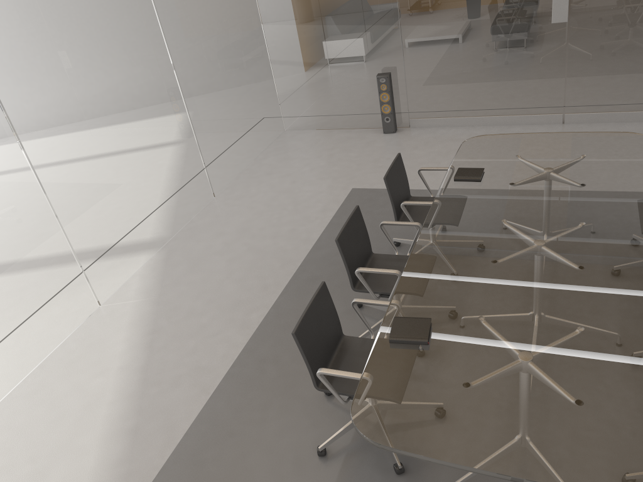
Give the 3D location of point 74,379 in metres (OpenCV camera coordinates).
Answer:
(-1.74, 0.98, 3.92)

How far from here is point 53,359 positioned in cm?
416

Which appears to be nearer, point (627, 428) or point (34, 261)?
point (627, 428)

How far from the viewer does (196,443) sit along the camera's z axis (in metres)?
3.24

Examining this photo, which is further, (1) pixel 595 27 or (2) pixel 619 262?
(1) pixel 595 27

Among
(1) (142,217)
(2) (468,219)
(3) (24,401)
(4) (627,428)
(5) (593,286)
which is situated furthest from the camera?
(1) (142,217)

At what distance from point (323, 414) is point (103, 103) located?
3.09m

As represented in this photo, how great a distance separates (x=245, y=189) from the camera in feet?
20.1

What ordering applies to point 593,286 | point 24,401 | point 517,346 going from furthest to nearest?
1. point 24,401
2. point 593,286
3. point 517,346

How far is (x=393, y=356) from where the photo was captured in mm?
2546

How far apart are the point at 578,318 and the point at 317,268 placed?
2343 millimetres

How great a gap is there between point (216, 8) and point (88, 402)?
4202mm

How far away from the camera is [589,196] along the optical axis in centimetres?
339

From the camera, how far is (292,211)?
5.48 m

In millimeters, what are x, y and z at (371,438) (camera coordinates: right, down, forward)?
(196, 776, 2188)

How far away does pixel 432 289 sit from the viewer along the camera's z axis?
9.55 feet

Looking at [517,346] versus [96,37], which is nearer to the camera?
[517,346]

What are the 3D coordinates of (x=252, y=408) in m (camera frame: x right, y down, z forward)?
(-0.42, 1.02, 3.39)

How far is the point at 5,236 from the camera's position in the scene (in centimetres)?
383

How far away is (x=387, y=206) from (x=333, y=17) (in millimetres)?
2566

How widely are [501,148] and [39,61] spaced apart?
3429 mm

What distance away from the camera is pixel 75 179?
434cm

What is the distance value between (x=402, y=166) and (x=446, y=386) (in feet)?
7.40
